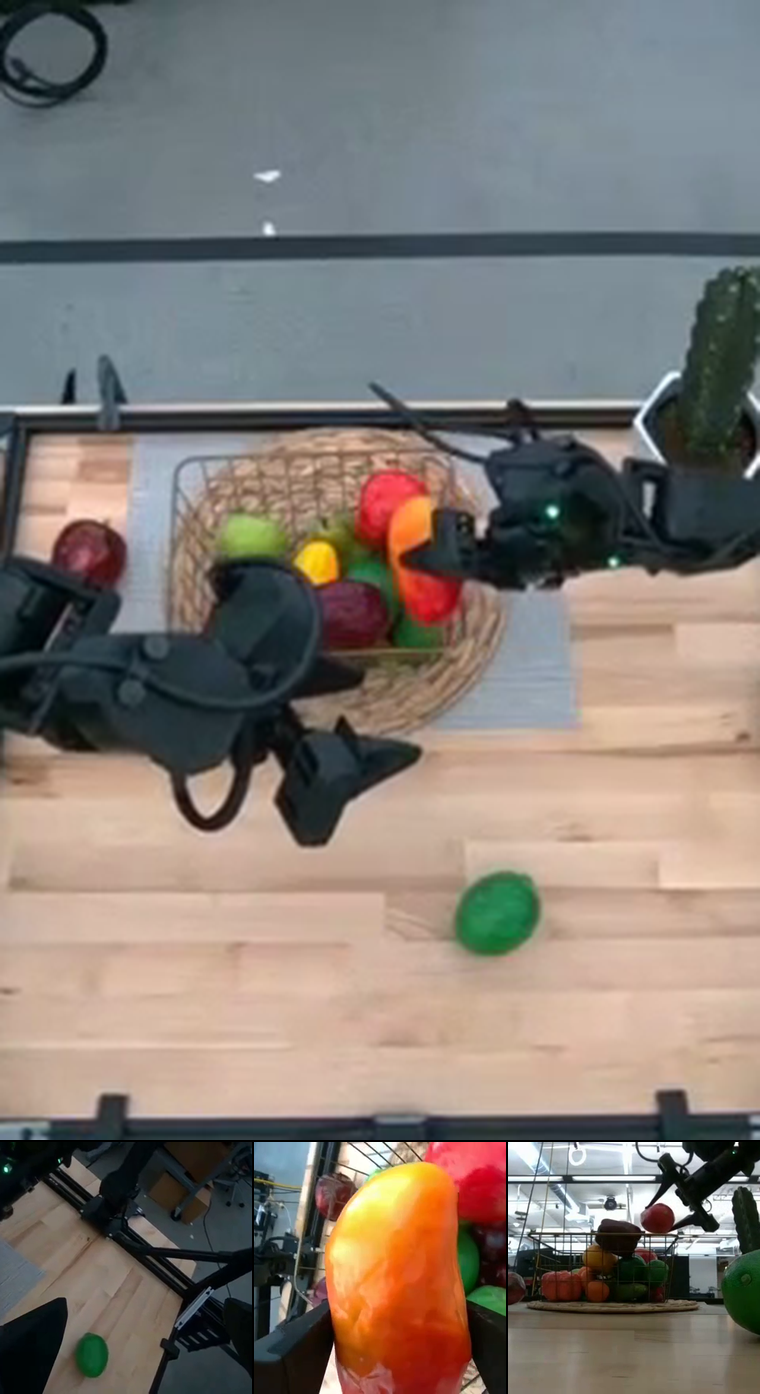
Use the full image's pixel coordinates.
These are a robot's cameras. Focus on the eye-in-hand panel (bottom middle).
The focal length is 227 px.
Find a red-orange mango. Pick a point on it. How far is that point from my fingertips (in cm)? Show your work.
Where the fingertips would meet: at (401, 1308), depth ≈ 10.9 cm
Red-orange mango: at (398, 1268), depth ≈ 7.4 cm
Ahead = object depth − fingertip depth = 7.4 − 10.9 = -3.5 cm
Right of the fingertips ≈ -0.4 cm
Down from the fingertips ≈ -1.9 cm
Straight-line distance = √(ahead² + right² + down²) = √((-3.5)² + (-0.4)² + (-1.9)²) = 4.0 cm
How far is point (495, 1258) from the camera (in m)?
0.193
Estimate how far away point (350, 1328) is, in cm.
8.2
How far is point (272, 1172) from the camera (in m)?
3.639
